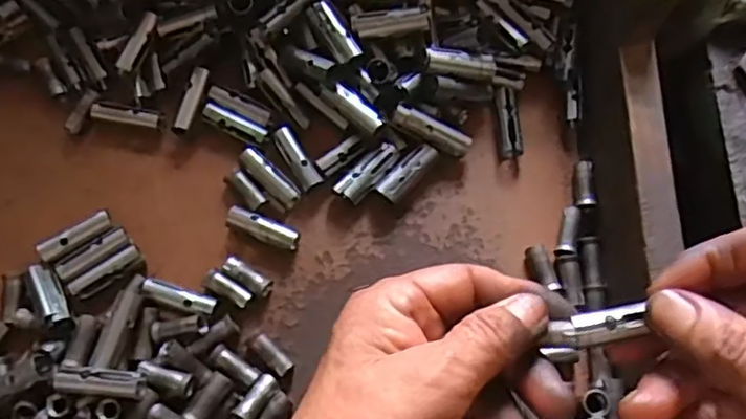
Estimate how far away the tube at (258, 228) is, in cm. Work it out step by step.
Opposite edges: (226, 214), (298, 243)
Actual size ≈ 3.9 cm
Size in the image = sqrt((298 - 226)^2 + (243 - 214)^2) = 78 px
Focal length ≈ 670 px
Distance = focal length * actual size / size in the image = 670 * 3.9 / 78 = 33.5 cm
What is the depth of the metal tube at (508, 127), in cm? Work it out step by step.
Opposite edges: (504, 86), (512, 158)
Actual size ≈ 3.9 cm
Size in the image = sqrt((512 - 504)^2 + (158 - 86)^2) = 72 px
Distance = focal length * actual size / size in the image = 670 * 3.9 / 72 = 36.3 cm
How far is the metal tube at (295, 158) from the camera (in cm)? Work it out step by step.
Opposite edges: (278, 128), (314, 186)
Actual size ≈ 3.5 cm
Size in the image = sqrt((314 - 278)^2 + (186 - 128)^2) = 68 px
Distance = focal length * actual size / size in the image = 670 * 3.5 / 68 = 34.5 cm
